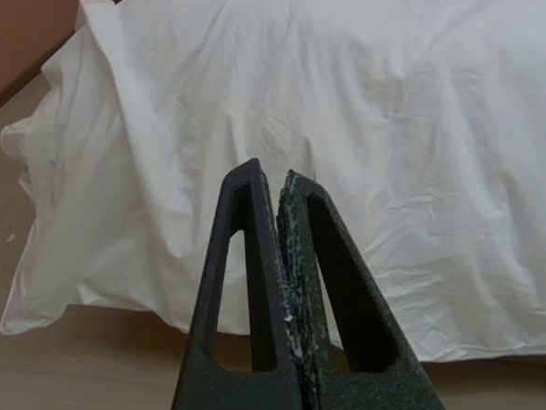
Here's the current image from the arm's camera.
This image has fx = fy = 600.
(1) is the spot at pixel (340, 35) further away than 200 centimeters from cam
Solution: no
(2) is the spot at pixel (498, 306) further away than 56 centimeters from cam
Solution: yes
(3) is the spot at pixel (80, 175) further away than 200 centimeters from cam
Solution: no
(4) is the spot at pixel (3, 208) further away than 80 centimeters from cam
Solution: yes
